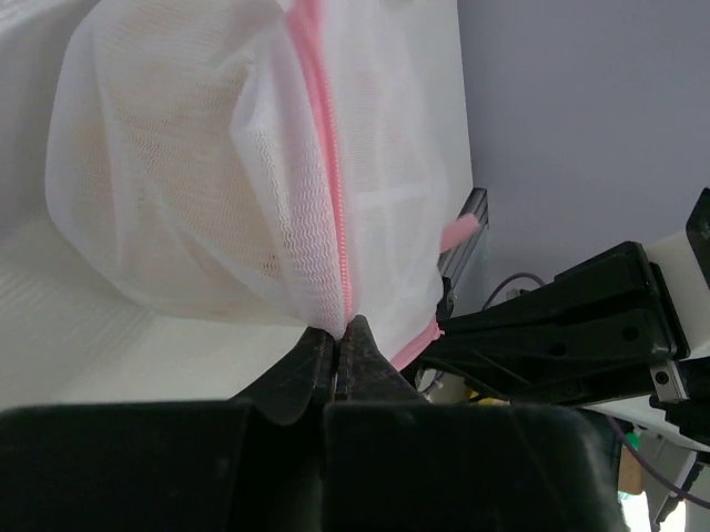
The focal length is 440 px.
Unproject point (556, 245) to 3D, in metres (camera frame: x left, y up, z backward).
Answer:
(-0.341, 0.046, -0.743)

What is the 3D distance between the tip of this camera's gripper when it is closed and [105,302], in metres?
0.12

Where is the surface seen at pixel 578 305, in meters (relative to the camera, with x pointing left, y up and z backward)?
(-0.111, -0.017, -0.218)

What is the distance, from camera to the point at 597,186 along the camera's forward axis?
641 mm

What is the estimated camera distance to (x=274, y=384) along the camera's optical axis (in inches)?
3.34

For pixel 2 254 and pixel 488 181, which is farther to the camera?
pixel 488 181

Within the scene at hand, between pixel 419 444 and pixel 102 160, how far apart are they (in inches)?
7.31

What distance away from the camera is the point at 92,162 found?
173mm

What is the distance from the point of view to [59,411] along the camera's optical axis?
0.109 ft

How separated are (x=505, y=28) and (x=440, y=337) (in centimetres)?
49.1

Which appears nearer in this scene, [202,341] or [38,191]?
[38,191]

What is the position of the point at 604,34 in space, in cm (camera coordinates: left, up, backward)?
(-29.4, 28.4, -51.2)

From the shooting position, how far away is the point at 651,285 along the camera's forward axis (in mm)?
208

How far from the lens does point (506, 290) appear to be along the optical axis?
2.858ft

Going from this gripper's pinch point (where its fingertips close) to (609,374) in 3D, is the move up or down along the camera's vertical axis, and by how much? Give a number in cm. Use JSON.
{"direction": "down", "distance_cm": 3.7}

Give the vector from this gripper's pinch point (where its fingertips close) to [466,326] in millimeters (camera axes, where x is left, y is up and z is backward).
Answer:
(-65, -14, -89)

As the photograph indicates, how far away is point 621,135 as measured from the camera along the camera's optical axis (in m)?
0.58

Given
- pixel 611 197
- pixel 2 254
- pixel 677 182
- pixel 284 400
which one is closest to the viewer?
pixel 284 400

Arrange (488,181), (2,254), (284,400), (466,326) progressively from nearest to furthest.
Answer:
(284,400) < (2,254) < (466,326) < (488,181)

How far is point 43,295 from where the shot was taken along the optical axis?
6.96 inches

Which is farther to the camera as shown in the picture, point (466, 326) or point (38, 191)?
point (466, 326)

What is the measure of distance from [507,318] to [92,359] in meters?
0.21

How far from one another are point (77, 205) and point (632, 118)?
2.072 ft

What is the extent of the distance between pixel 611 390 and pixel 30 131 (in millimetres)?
291

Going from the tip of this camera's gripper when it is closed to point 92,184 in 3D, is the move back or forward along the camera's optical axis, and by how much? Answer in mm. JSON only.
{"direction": "forward", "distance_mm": 24}

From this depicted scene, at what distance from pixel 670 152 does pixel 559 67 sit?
0.18 m

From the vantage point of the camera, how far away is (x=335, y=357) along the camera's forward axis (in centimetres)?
10.4
